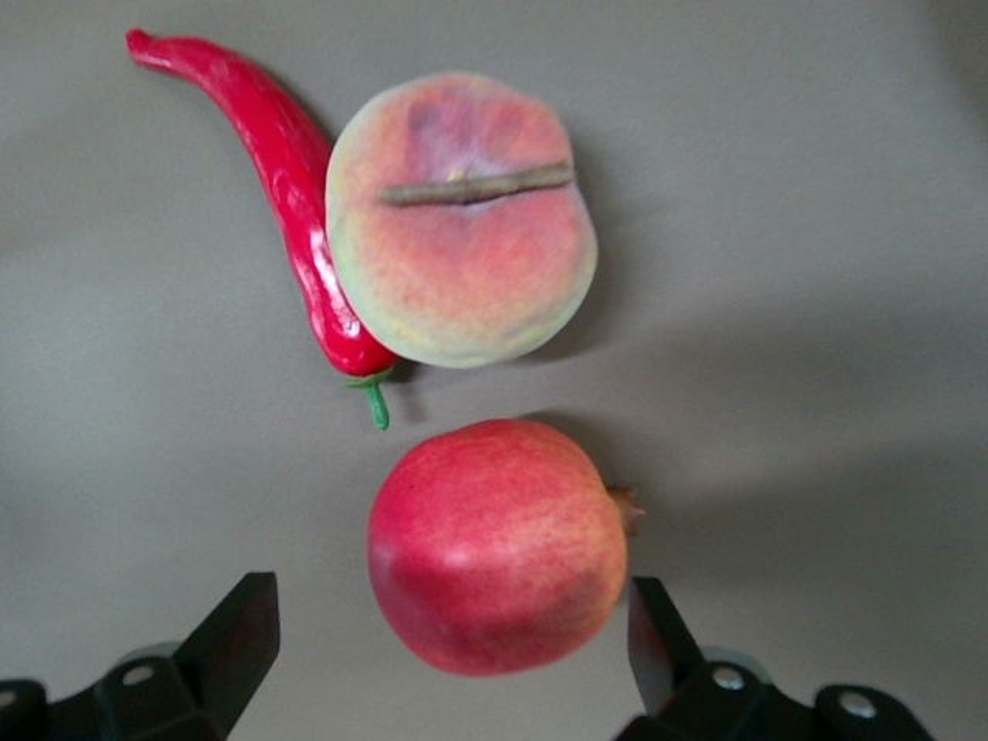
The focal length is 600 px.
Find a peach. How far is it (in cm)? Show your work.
Position in the image: (465, 240)
Endpoints: (418, 80), (495, 360)
Size in pixels = √((495 − 418)² + (360 − 80)²) = 290 px
Actual size ≈ 7.6 cm
Depth = focal length × actual size ÷ size in pixels = 600 × 7.6 ÷ 290 = 15.7 cm
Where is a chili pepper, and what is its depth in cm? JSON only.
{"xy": [286, 145], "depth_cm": 20.3}
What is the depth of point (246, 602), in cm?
13.2
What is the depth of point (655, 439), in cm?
21.3
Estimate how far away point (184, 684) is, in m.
0.10
